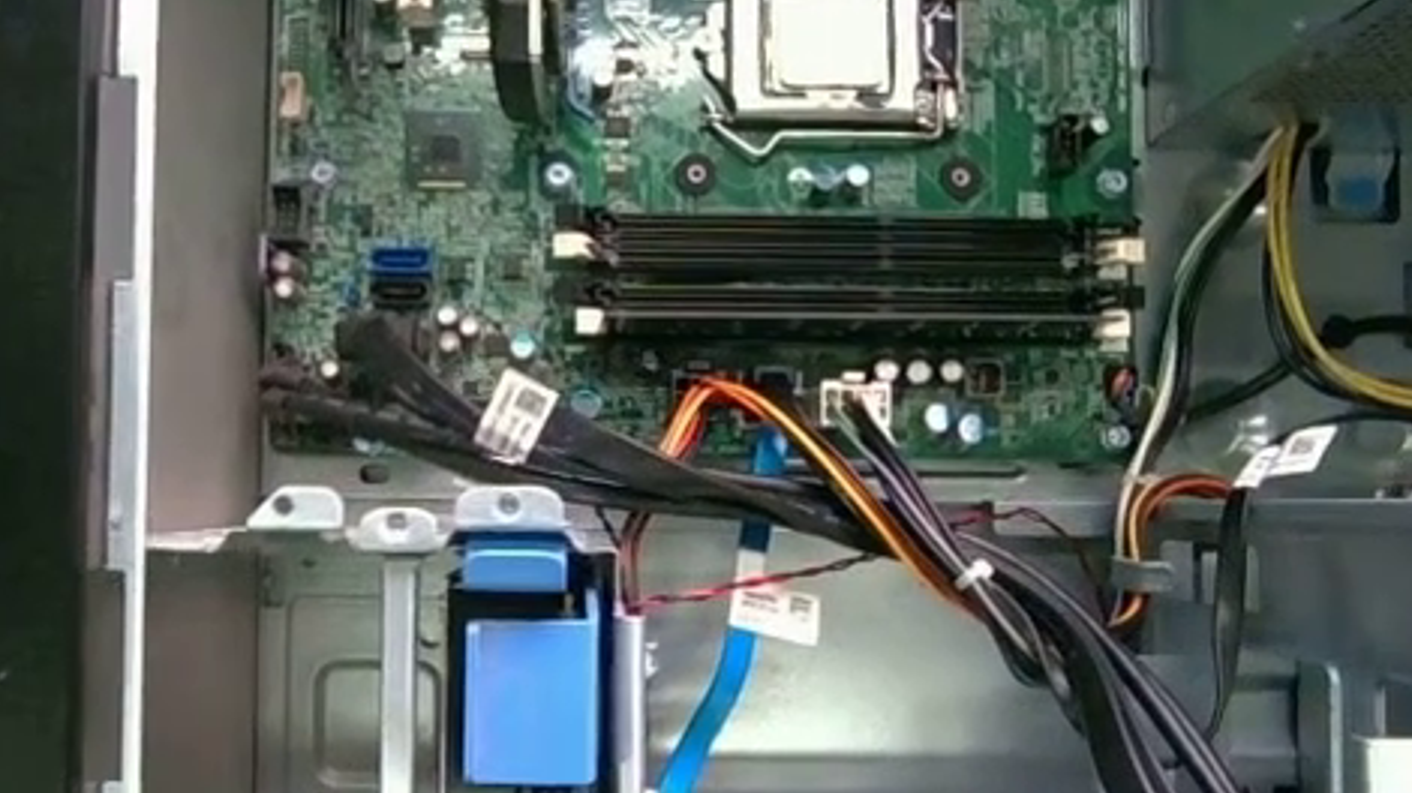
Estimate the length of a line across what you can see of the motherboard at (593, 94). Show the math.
Physical size ≈ 24.3 cm
Opposite edges: (271, 94), (1131, 94)
Apparent size = 1131 - 271 = 860 px
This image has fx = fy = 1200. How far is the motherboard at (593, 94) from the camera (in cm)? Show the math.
Distance from the camera = focal length · physical size / apparent size = 1200 · 24.3 / 860 = 33.9 cm
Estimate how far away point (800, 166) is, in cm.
33.5
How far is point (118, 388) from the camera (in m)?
0.18
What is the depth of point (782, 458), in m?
0.30
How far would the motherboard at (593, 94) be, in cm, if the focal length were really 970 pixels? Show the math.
Distance from the camera = focal length · physical size / apparent size = 970 · 24.3 / 860 = 27.4 cm
